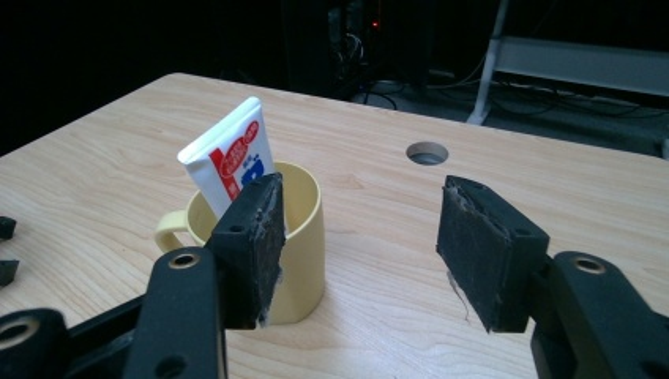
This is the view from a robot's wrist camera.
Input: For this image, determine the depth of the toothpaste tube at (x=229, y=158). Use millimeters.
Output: Estimated at 178 mm.
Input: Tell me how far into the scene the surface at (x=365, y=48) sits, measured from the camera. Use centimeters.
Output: Approximately 190.2 cm.
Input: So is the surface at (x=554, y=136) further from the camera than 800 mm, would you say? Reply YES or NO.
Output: YES
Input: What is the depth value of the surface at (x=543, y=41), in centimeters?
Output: I'd say 136.9 cm.
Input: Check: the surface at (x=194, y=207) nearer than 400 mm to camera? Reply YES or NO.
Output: YES
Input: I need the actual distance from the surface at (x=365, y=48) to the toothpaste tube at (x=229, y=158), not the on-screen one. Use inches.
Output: Best guess: 74.8 in.
